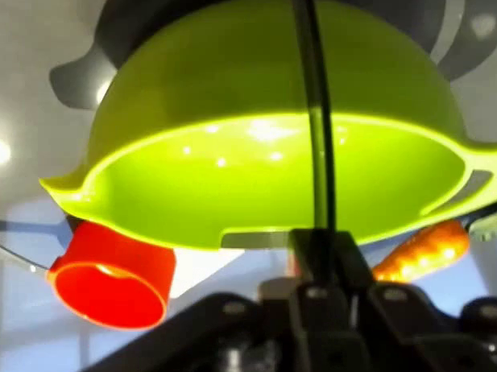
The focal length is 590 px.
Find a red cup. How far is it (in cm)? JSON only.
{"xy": [119, 292], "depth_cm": 49.0}
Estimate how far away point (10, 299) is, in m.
0.545
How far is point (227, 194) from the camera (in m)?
0.352
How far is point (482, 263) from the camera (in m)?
0.634
